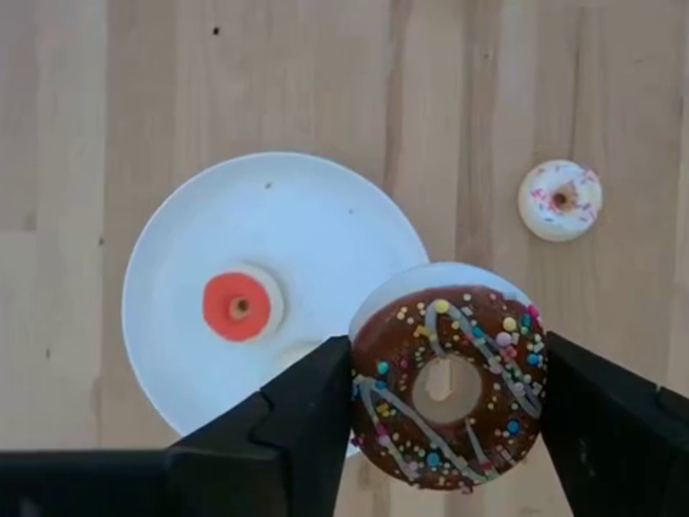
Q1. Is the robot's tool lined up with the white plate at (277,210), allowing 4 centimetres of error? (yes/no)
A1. No

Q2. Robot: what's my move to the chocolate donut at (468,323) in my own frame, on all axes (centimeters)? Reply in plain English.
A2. It needs 0.4 centimetres right, 1.4 centimetres up and 1.6 centimetres back.

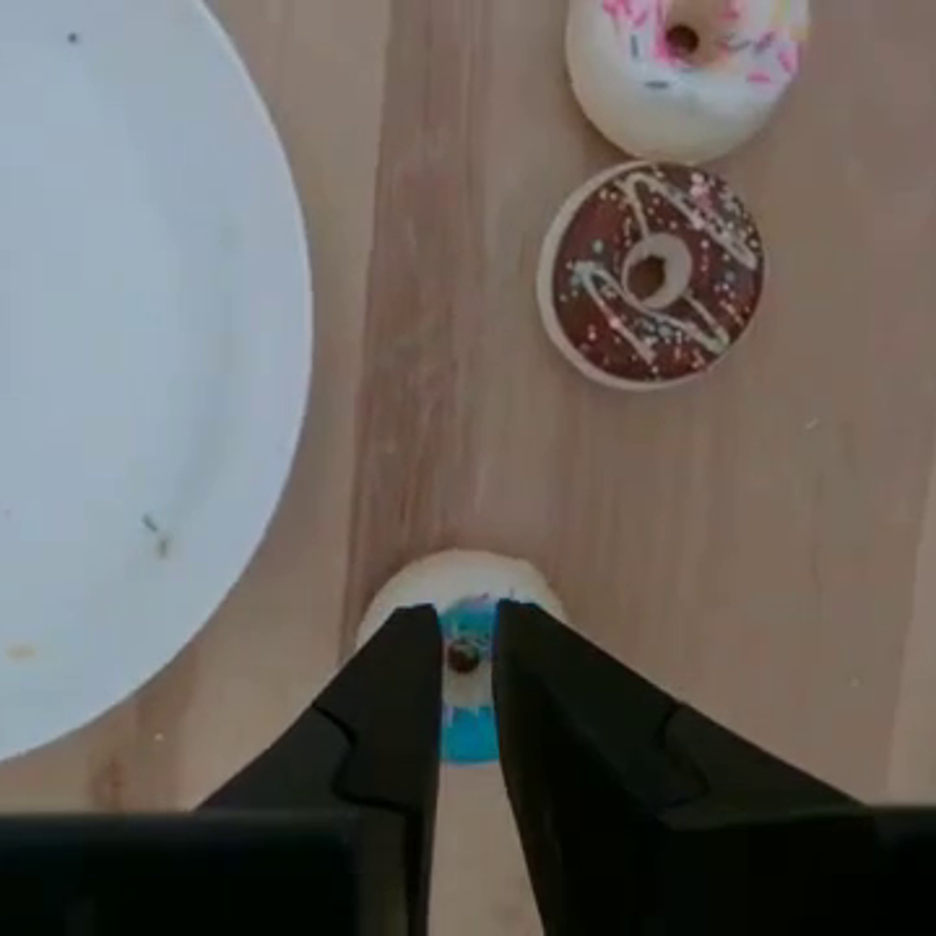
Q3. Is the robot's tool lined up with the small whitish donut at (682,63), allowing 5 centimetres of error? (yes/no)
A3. No

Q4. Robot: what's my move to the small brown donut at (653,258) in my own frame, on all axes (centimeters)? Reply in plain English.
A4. It needs 4.9 centimetres right, 3.8 centimetres up and 9.2 centimetres forward.

